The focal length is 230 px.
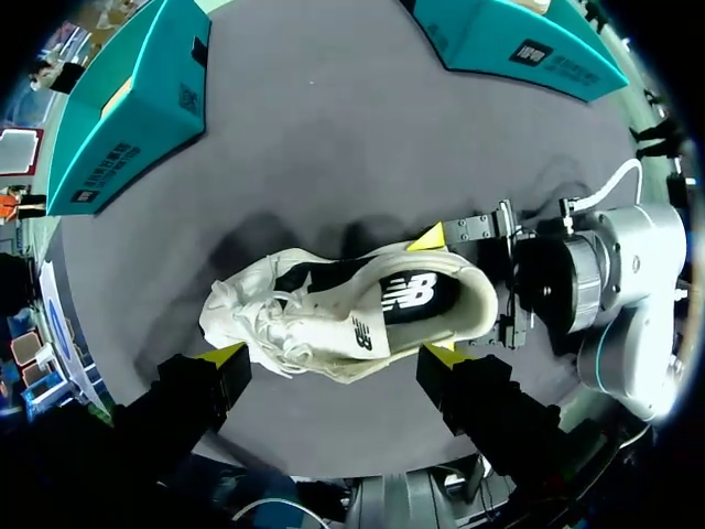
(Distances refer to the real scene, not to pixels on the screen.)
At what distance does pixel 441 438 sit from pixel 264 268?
36.8 centimetres

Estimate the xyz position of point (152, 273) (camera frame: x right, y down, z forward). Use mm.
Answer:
(-298, 15, 271)

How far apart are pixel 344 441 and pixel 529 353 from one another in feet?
1.024

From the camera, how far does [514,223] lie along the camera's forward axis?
15.9cm

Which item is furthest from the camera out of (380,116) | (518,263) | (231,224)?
(231,224)

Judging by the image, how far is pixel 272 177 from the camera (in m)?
0.237

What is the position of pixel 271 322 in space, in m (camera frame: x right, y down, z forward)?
(-0.058, 0.046, 0.175)

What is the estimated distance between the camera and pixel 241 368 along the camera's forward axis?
0.289ft

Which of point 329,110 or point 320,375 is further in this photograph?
point 320,375

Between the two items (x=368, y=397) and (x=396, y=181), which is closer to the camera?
(x=396, y=181)

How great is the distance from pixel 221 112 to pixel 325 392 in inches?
15.51

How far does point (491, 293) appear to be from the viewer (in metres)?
0.127

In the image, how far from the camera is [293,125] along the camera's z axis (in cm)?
22.6

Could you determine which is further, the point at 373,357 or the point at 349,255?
the point at 349,255

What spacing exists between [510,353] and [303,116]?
1.320 feet

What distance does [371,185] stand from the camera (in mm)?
231

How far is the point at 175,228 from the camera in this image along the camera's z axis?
0.256 metres

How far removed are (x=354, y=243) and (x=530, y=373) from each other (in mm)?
342

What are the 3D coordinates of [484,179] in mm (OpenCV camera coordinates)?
(158, -96, 218)

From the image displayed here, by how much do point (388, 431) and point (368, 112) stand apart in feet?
1.386

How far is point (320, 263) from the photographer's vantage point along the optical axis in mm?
218

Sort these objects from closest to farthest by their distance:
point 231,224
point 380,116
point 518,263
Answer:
point 518,263 < point 380,116 < point 231,224

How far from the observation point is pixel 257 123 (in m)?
0.228
